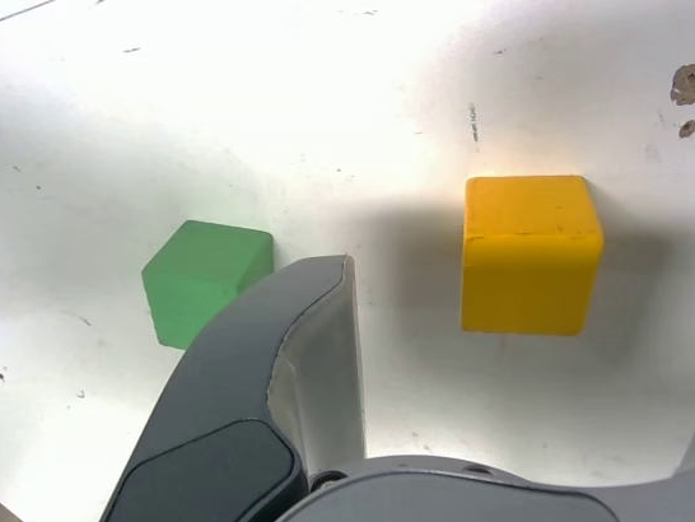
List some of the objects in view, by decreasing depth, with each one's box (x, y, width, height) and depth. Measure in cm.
green cube: [143, 220, 131, 129]; 19.2 cm
yellow cube: [461, 176, 142, 159]; 14.8 cm

